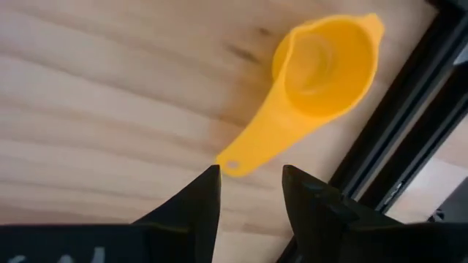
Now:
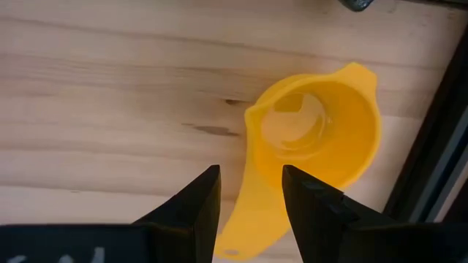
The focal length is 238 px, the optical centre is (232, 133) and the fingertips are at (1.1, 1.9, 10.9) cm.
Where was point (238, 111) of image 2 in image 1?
[267, 41]
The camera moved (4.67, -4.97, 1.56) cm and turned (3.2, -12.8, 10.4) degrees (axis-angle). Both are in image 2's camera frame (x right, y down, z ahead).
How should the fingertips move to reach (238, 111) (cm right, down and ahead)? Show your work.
In image 1: (267, 41)
Lens distortion: small
Without the rotation = (267, 41) rotated by (-3.2, 12.8, -10.4) degrees = (305, 42)
Shift in y = 42 − 111 = -69 px
Pixels from centre = 42 − 133 = -91 px
Depth = (focal length × move down − pixels from centre × move ahead) / shift = (238 × (-4.97) − (-91) × 1.56) / (-69) = (-1182.86 − (-141.96)) / (-69) = -1040.9 / (-69) = 15.1 cm
Right of the camera = (x − centre x) × depth / focal length = (238 − 232) × 15.1 / 238 = 0.4 cm
Down from the camera = (y − centre y) × depth / focal length = (111 − 133) × 15.1 / 238 = -1.4 cm
Offset = (right, down, depth) − fingertips = (0.4, -1.4, 15.1) − (1.1, 1.9, 10.9) = (-0.7, -3.3, 4.2) cm
Between the fingers? no
